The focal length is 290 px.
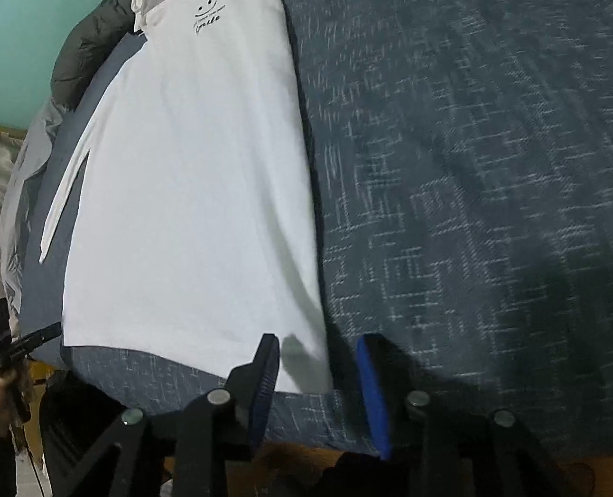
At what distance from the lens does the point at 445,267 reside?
11.0cm

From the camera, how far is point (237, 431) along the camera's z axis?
0.064 meters

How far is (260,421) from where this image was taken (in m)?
0.076

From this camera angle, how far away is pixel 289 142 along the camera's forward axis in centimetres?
16.4

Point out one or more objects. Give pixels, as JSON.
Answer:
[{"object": "dark jacket", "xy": [86, 53]}]

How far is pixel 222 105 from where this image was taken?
219mm

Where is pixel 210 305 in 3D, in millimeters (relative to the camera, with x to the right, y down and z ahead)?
(-61, 35, 175)

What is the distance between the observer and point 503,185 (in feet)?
0.337

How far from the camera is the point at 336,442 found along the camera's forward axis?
4.59 inches

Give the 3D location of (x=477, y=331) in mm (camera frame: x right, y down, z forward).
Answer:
(67, 32, 97)

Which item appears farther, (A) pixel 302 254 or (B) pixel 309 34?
(B) pixel 309 34

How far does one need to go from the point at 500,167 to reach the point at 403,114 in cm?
5.7

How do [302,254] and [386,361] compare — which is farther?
[302,254]

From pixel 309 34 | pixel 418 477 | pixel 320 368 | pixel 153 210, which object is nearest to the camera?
pixel 418 477

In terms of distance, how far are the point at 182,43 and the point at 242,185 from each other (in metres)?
0.319

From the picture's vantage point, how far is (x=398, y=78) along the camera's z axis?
14.1 cm

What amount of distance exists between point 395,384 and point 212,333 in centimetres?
12.3

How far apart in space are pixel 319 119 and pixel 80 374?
461 mm
